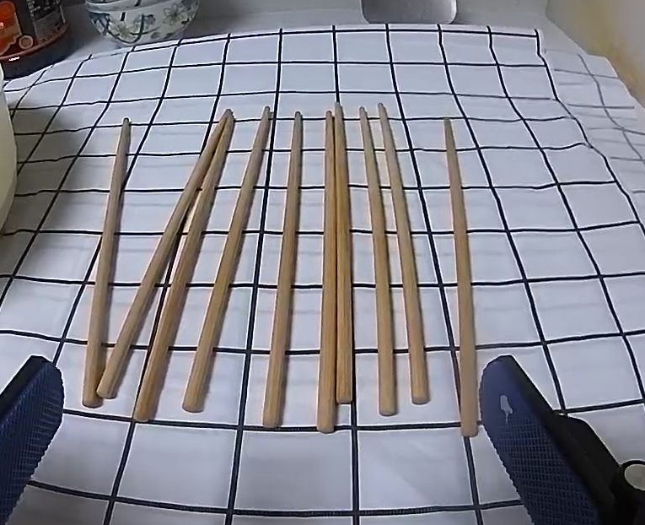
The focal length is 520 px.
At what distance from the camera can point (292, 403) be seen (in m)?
0.215

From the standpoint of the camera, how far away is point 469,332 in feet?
0.785

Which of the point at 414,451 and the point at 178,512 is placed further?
the point at 414,451

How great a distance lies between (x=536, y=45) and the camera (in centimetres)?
41.7

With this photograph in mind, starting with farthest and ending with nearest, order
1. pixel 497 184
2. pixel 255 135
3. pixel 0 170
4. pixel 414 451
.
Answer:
pixel 255 135, pixel 497 184, pixel 0 170, pixel 414 451

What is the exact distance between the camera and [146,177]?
0.322 m

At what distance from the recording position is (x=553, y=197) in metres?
0.306

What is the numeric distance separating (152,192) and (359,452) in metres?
0.206

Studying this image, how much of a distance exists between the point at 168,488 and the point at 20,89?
40.5 centimetres

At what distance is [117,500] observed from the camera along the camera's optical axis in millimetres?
179

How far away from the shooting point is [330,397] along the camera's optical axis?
21.6 centimetres

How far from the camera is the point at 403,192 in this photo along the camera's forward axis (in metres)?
0.308

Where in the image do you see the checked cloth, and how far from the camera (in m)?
(563, 263), 0.269 m

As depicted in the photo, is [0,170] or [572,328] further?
[0,170]

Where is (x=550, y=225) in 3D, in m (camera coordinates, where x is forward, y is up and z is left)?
(0.289, 0.020, -0.137)

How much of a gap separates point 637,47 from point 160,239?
436 millimetres

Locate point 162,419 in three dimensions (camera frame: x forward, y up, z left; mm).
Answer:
(208, -68, 67)

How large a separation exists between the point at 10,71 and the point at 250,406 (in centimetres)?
44.4
